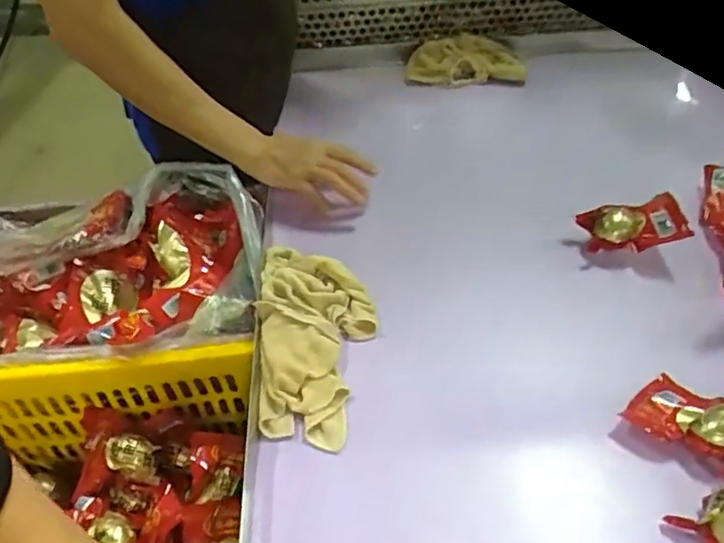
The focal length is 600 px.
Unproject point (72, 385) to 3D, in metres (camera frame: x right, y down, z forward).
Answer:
(-0.324, 0.127, 0.674)

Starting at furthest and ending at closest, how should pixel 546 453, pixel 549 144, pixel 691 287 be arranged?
pixel 549 144, pixel 691 287, pixel 546 453

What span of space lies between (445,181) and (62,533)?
108.7 centimetres

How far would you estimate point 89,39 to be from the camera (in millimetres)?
630

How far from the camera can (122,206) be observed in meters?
0.783

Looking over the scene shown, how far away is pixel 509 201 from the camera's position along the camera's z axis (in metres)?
1.326

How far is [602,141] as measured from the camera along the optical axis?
1143 mm

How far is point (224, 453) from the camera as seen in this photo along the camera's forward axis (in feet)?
2.236

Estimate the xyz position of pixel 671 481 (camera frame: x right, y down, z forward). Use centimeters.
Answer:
(25.8, 17.5, 50.3)

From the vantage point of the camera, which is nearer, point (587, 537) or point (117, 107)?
point (587, 537)

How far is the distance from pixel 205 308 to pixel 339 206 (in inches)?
8.31

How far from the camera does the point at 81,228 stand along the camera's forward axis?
0.752 m

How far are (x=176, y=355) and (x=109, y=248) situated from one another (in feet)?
0.590

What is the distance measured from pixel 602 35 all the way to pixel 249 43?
1.797 feet

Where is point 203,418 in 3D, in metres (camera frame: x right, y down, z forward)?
(-0.194, 0.180, 0.740)

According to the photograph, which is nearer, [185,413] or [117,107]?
[185,413]

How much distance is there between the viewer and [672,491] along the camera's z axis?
497 millimetres

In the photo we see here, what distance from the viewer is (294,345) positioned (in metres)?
0.607

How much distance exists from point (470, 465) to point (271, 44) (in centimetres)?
56.0

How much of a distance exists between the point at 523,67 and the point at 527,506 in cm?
68.3

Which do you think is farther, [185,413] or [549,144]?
[549,144]

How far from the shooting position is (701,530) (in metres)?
0.463

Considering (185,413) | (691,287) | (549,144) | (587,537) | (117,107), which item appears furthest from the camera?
(117,107)
